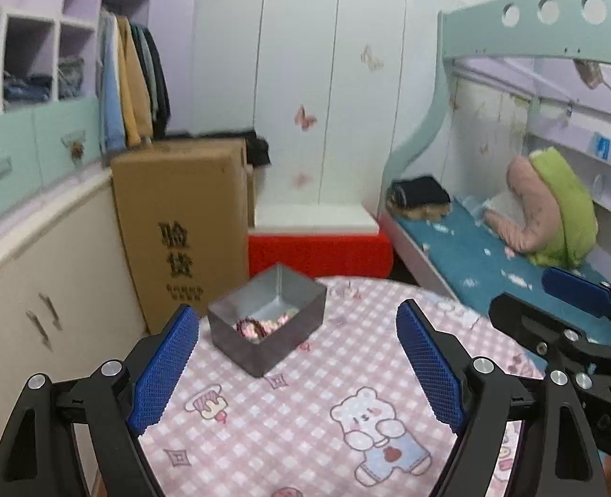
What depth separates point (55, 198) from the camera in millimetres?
646

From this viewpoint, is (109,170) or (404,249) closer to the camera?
(109,170)

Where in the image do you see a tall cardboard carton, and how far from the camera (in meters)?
[186, 220], 0.925 meters

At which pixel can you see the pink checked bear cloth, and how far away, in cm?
(281, 429), 28.2 cm

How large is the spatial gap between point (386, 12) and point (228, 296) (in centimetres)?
170.2

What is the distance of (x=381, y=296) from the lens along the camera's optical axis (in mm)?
505

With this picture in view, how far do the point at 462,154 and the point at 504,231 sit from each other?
0.616 m

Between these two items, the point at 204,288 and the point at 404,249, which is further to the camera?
the point at 404,249

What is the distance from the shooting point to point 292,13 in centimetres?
117.7

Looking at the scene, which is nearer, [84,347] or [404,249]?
[84,347]

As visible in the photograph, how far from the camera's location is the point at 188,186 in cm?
86.4

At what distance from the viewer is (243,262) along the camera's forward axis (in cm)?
109.5

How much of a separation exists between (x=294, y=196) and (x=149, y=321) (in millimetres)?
1054

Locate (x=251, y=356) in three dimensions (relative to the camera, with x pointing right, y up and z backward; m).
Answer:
(-0.063, -0.128, -0.326)

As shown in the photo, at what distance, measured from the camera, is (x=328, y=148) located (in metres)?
1.584

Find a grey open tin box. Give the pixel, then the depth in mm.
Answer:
[285,344], 363 mm

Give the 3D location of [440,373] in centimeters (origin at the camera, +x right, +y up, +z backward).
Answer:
(4.1, -3.8, -7.7)

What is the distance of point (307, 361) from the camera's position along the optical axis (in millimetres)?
375

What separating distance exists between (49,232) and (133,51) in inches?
31.55

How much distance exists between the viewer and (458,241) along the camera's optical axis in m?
1.338

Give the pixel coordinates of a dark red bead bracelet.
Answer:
(252, 327)
